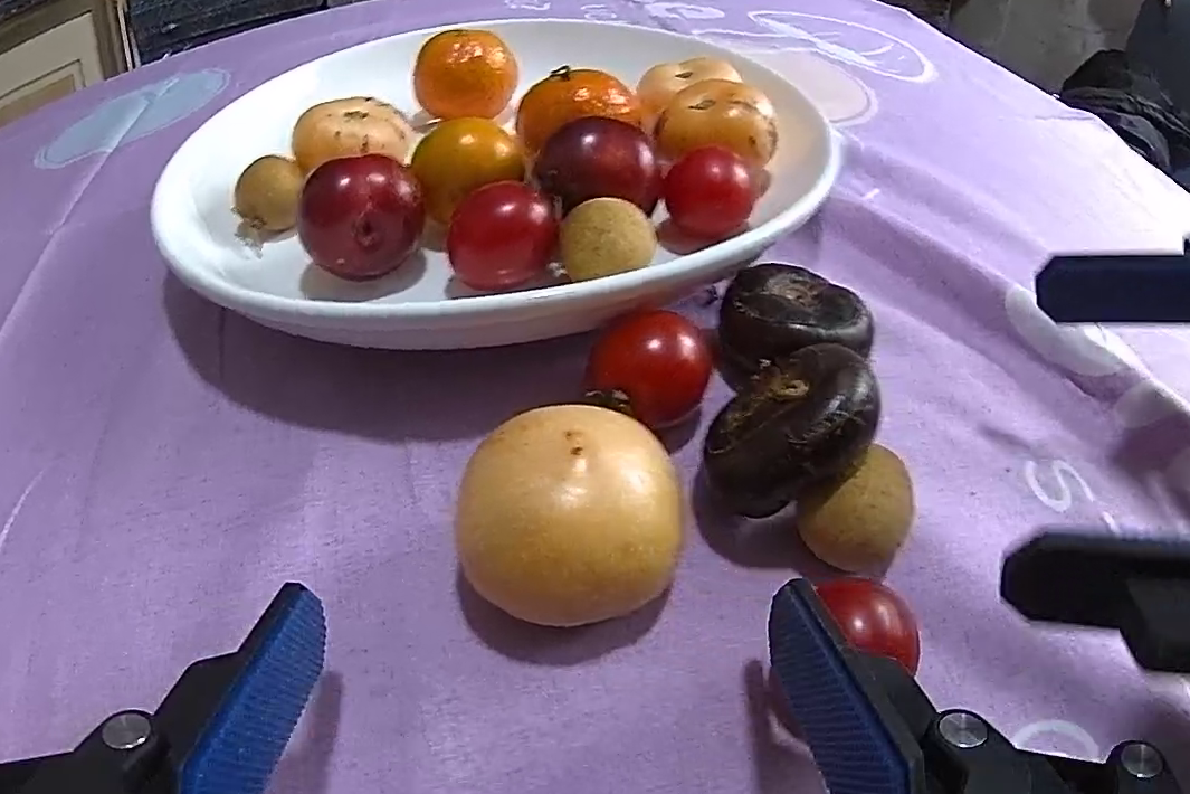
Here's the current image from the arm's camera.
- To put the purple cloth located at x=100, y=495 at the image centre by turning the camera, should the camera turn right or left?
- Left
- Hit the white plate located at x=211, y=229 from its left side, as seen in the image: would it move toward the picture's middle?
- Yes
